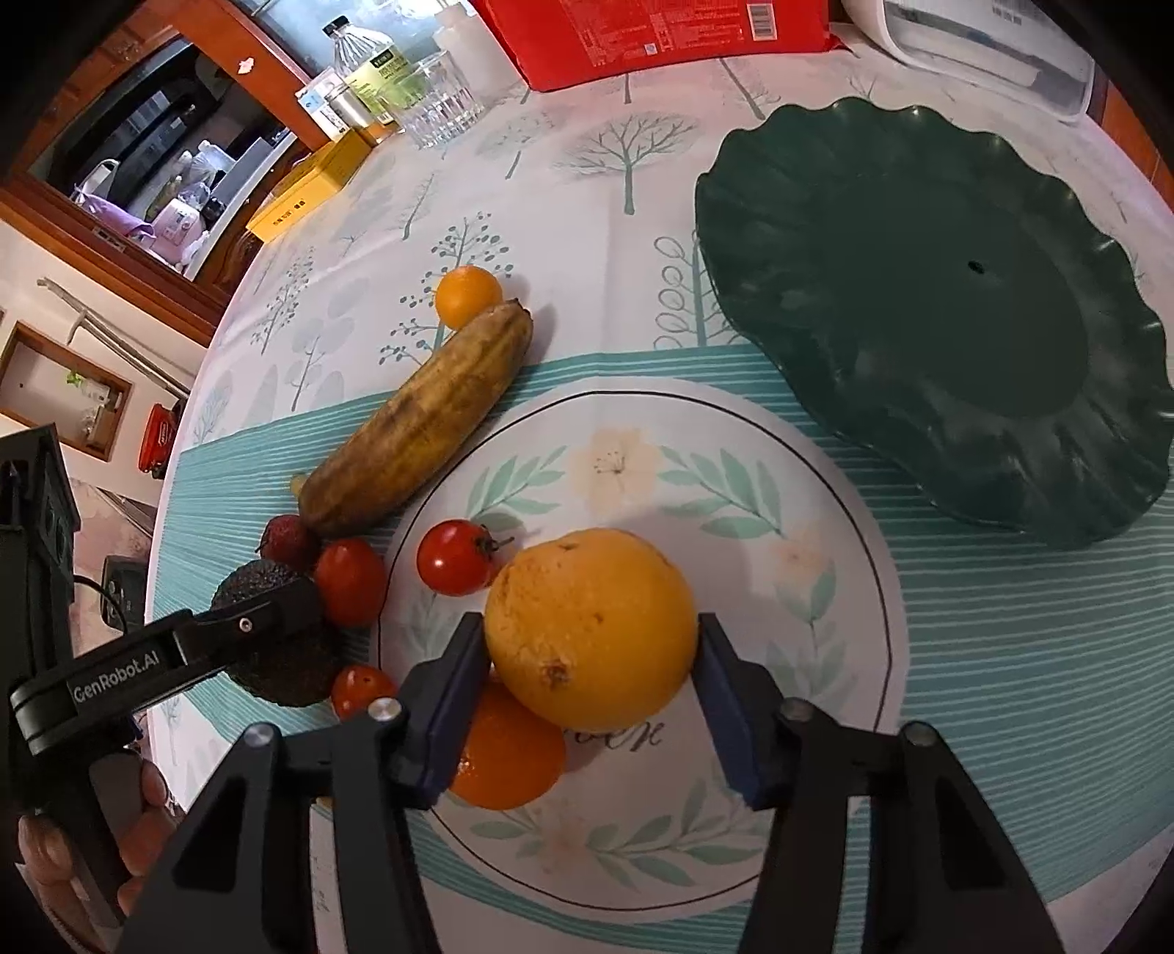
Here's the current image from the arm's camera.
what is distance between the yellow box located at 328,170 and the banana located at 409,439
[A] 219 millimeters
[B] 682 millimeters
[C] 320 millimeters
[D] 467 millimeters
[D]
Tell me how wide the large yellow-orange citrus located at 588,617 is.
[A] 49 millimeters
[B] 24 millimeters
[A]
